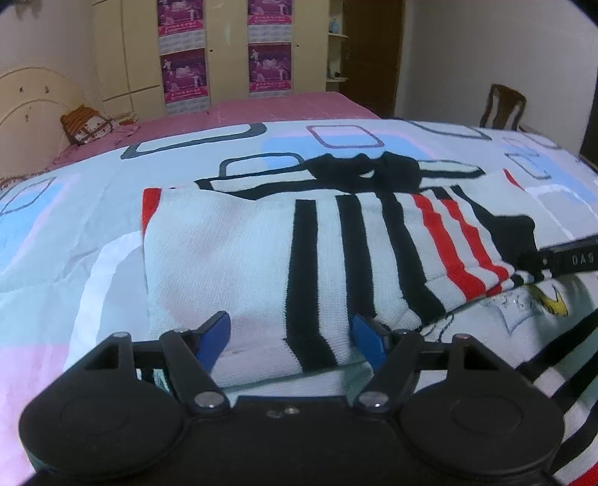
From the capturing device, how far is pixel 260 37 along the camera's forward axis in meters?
1.88

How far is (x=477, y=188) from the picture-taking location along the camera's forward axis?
0.30 metres

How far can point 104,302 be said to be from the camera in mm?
168

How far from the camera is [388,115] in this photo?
3208mm

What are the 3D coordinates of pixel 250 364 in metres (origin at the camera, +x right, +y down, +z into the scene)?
(-0.023, 0.059, 0.137)

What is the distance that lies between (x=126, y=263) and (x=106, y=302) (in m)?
0.04

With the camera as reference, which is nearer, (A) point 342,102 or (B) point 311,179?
(B) point 311,179

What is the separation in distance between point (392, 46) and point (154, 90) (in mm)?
2783

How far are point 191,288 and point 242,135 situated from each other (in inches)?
13.23

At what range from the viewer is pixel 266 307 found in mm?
165

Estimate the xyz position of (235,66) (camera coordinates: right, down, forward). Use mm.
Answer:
(-521, -1662, 2009)

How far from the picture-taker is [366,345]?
119 mm

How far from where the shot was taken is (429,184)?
0.30 metres

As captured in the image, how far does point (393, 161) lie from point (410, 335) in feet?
1.01

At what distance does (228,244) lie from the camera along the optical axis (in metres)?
0.20

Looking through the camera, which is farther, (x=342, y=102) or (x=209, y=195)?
(x=342, y=102)

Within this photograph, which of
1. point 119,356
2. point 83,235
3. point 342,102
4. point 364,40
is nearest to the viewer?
point 119,356

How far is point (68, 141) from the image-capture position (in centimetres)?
120.2

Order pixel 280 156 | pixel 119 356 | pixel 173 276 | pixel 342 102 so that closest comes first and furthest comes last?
pixel 119 356, pixel 173 276, pixel 280 156, pixel 342 102

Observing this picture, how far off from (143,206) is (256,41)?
2498 millimetres

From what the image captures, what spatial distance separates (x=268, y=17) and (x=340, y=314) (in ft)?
8.73

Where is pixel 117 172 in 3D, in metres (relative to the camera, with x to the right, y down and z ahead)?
(-0.261, -0.121, 0.336)

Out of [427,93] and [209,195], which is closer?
[209,195]
